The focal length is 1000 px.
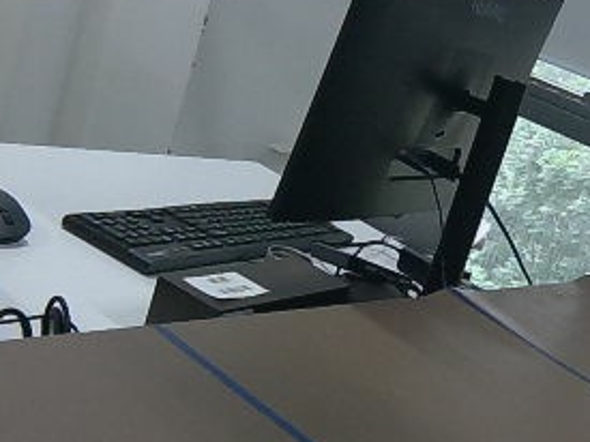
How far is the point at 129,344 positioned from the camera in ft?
2.420

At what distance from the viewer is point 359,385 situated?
2.572ft

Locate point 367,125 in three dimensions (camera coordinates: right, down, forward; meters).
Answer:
(0.078, -0.101, 1.061)

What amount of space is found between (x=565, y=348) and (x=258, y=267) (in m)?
0.341

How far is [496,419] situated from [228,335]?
0.228 m

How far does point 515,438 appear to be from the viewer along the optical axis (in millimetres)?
773

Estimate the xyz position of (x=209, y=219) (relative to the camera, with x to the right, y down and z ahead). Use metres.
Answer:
(-0.110, -0.001, 1.325)

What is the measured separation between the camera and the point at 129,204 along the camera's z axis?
1.357 meters

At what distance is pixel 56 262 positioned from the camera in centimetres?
110.7

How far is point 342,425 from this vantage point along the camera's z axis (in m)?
0.708

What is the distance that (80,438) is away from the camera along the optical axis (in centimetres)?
59.9

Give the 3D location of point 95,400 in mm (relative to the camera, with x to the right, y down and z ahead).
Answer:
(-125, 114, 647)

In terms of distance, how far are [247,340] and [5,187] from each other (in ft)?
1.910

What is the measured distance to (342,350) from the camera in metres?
0.839

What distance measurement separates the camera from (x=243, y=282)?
103.0 centimetres
